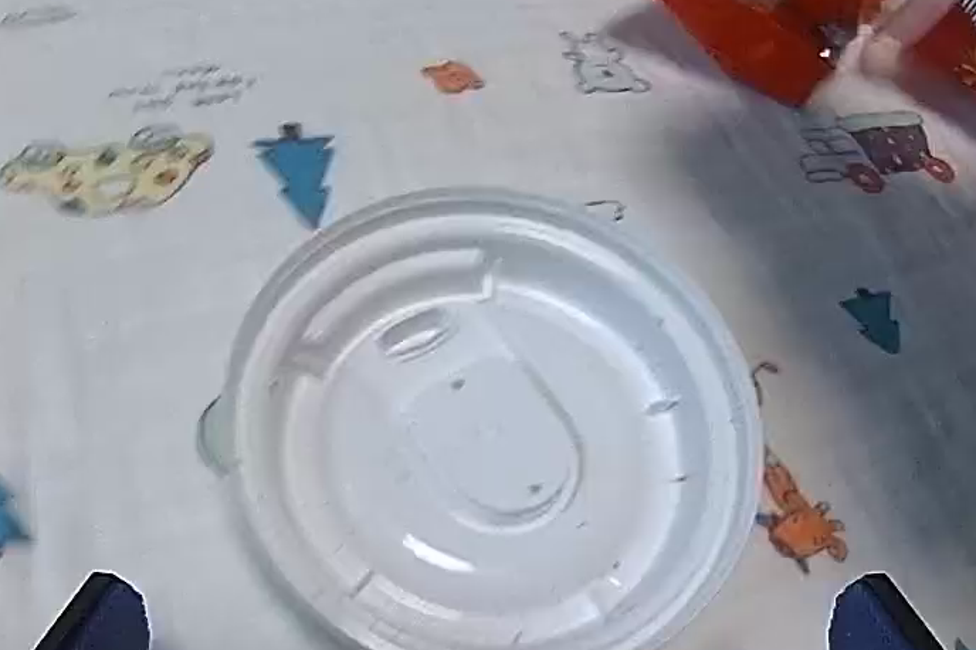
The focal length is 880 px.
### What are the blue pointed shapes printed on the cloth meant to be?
Trees

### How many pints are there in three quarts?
There are six pints in three quarts.

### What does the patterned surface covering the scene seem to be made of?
It seems to be made of fabric.

### How much jaw opening does the round white plastic lid at x=492, y=439 require?
approx. 4.0 inches

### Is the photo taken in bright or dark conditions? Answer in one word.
Bright

